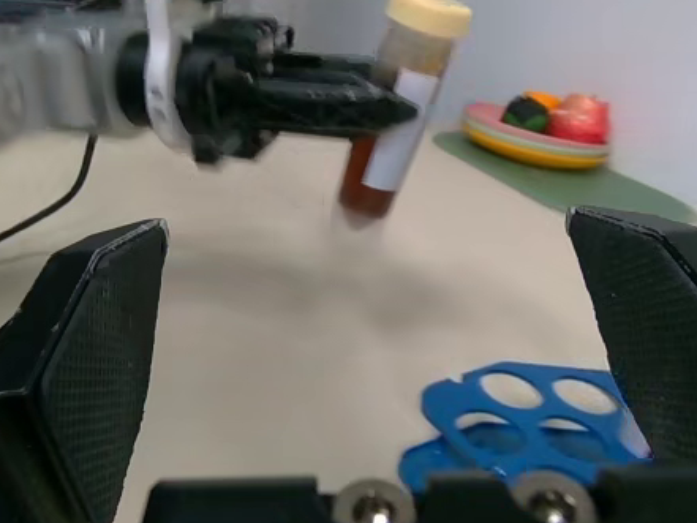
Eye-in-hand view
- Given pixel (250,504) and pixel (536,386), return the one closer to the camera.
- Pixel (250,504)
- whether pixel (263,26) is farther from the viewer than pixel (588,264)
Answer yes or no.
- Yes
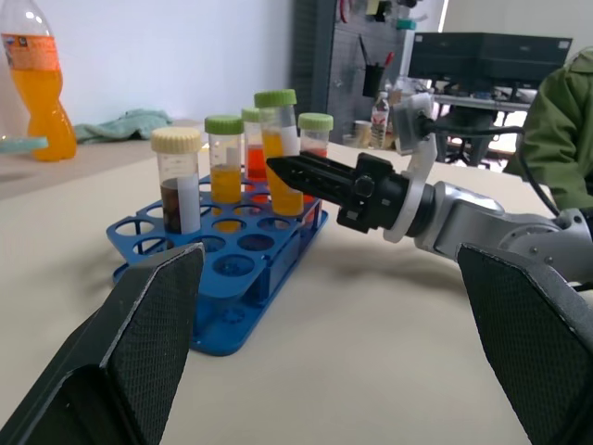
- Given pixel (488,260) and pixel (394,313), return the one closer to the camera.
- Pixel (488,260)
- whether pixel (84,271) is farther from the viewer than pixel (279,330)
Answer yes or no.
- Yes
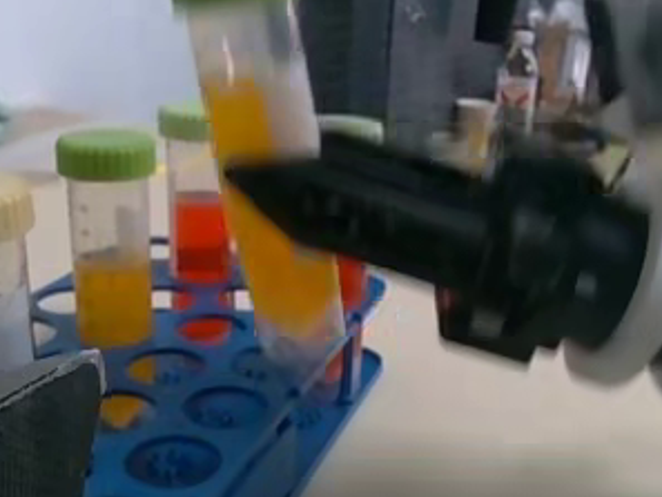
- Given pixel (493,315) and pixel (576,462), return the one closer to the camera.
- Pixel (493,315)
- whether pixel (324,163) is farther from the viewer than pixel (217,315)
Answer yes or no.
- No
